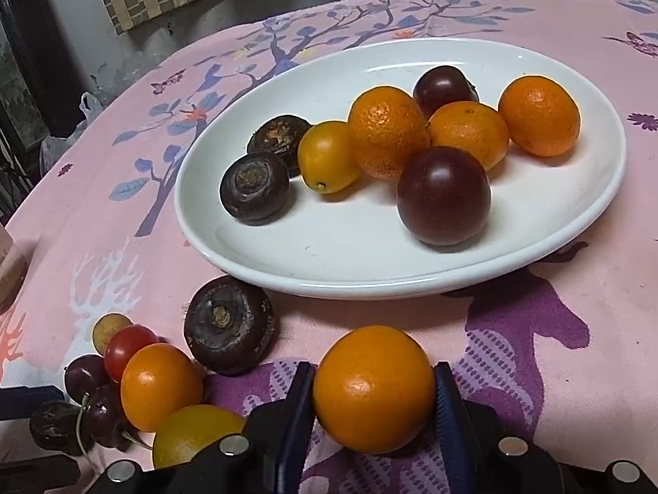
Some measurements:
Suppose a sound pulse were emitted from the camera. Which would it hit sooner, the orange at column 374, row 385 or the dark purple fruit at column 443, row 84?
the orange
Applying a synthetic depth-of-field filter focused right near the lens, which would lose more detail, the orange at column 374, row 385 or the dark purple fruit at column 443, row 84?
the dark purple fruit
